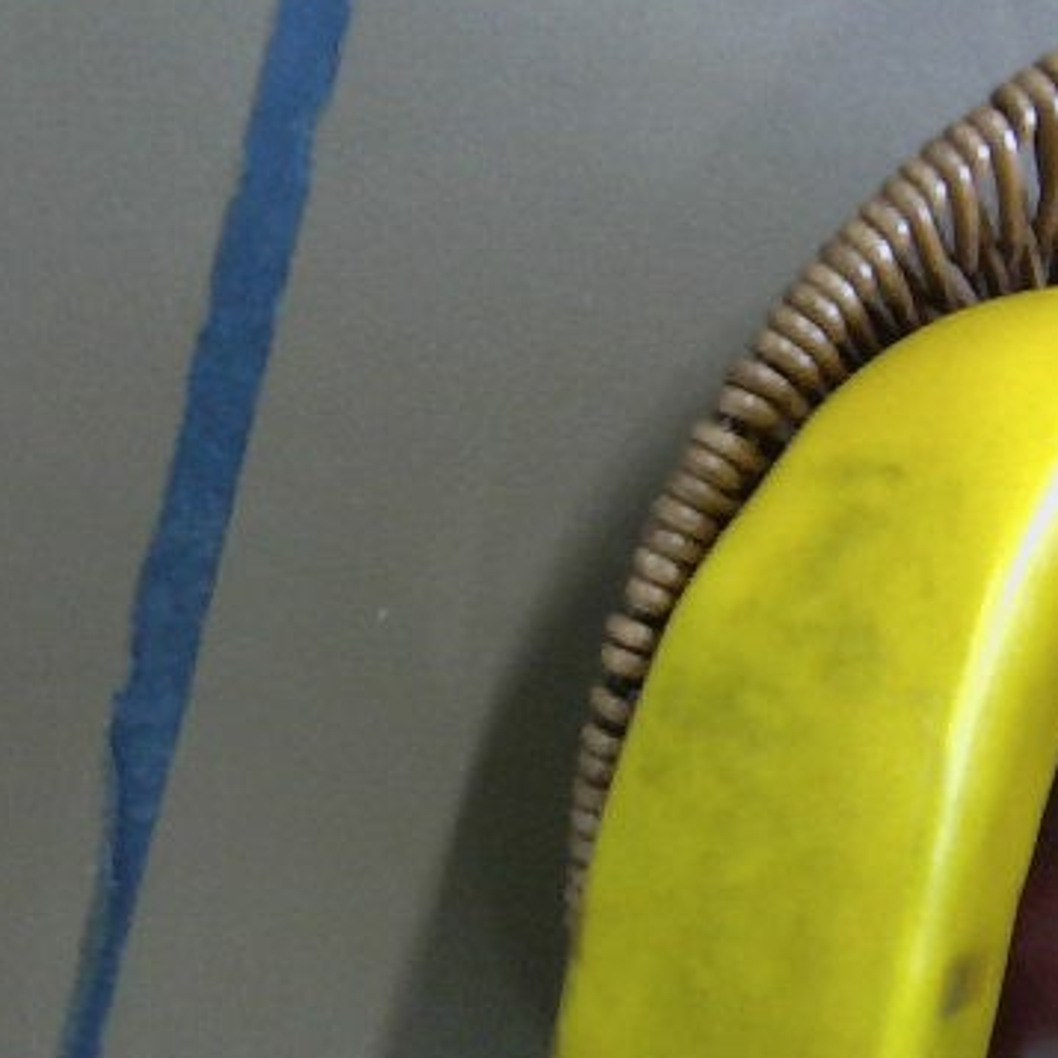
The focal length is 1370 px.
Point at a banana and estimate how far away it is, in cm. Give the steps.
Location: (881, 644)
Endpoints: (640, 700), (1032, 836)
Span in the image = sqrt((1032 - 640)^2 + (836 - 700)^2) = 415 px
True span: about 4.0 cm
Depth = focal length * true span / span in the image = 1370 * 4.0 / 415 = 13.2 cm
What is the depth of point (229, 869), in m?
0.196
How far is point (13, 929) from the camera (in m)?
0.192
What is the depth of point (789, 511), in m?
0.139
